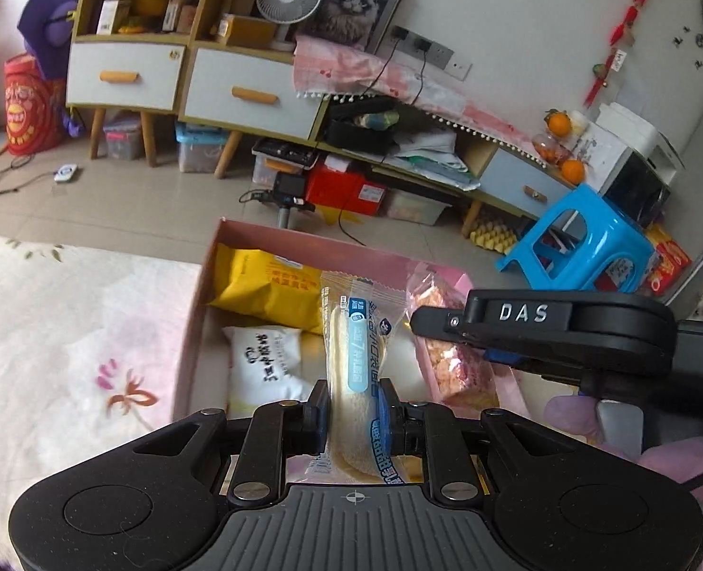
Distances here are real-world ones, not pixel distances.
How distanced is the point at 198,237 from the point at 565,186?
1.23 m

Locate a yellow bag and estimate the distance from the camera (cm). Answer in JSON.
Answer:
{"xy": [266, 282], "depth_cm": 25.3}

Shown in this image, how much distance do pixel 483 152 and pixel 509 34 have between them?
1.656 ft

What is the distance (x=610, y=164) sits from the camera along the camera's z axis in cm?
103.5

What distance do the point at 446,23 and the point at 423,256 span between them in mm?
823

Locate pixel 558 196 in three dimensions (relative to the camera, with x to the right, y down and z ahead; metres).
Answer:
(0.770, -0.342, 1.140)

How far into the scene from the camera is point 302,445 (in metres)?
0.10

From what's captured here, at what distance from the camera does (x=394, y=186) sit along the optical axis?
1080mm

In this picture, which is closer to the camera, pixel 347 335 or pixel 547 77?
pixel 347 335

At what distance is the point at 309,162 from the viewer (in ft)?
3.22

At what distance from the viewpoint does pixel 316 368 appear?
0.24 m

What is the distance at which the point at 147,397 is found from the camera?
0.20 meters

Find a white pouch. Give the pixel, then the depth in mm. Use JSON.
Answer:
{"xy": [264, 363], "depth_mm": 223}

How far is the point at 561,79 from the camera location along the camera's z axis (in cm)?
105.7

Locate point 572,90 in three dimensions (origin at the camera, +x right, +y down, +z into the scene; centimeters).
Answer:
(89.5, -81.1, 108.4)

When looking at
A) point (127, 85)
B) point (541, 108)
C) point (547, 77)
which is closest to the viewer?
point (127, 85)

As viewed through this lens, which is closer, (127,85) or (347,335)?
(347,335)

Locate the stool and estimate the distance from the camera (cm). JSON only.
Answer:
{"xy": [599, 241], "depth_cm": 84.4}

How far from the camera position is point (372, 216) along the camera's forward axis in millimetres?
1146

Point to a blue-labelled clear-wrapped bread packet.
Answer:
(351, 353)

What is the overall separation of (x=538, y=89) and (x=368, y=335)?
4.705 ft
